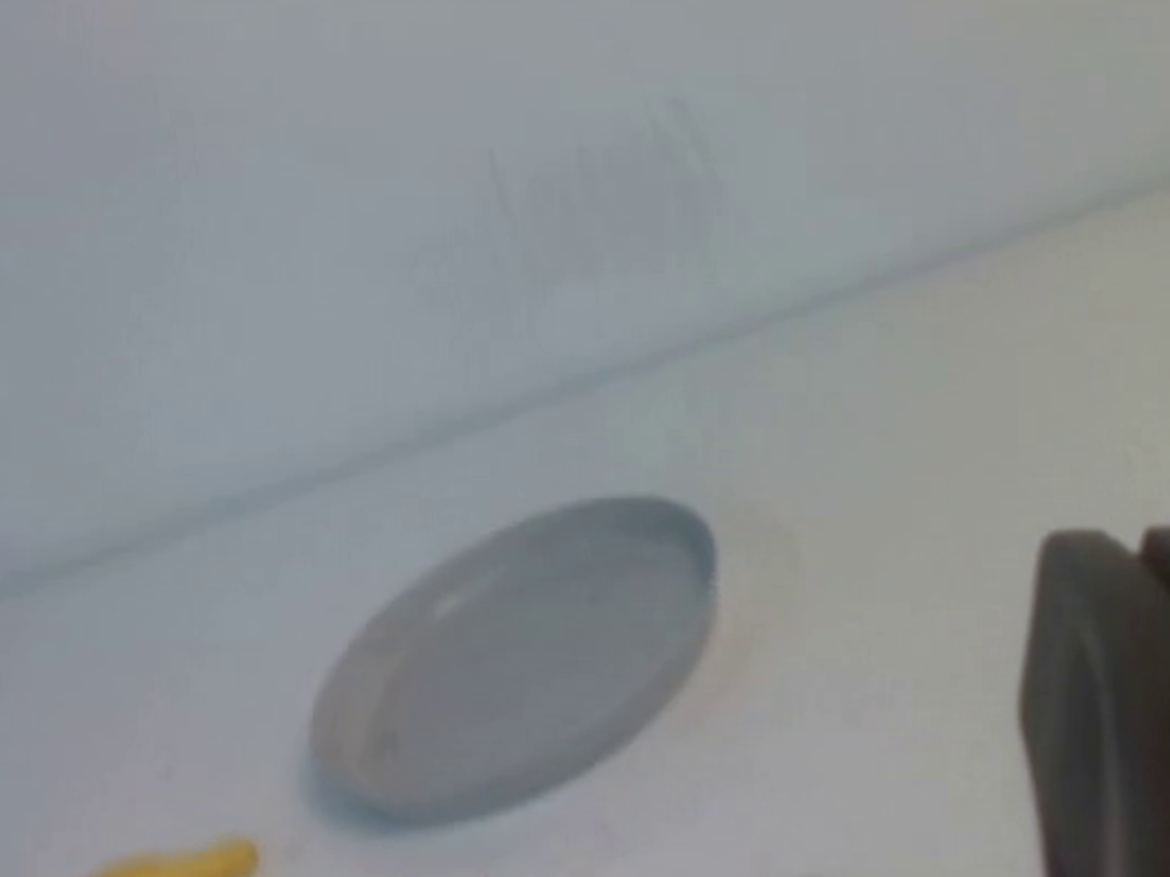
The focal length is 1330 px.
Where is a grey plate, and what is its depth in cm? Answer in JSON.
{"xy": [516, 655], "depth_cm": 49.2}
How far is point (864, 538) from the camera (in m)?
0.474
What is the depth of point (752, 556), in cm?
49.2
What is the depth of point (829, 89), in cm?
65.4
